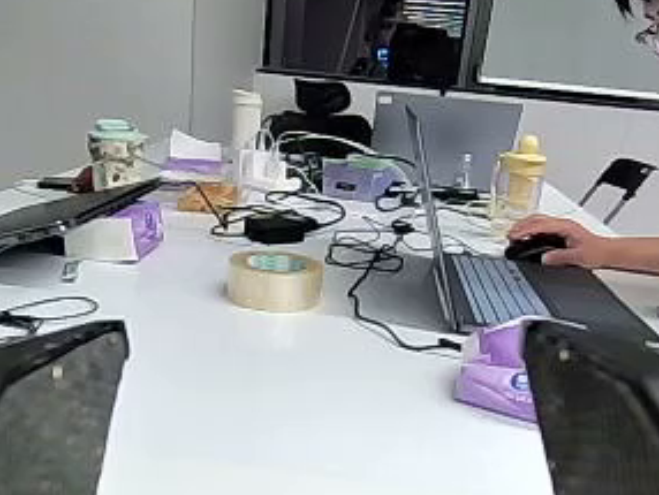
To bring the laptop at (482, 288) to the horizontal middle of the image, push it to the left.
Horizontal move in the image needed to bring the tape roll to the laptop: right.
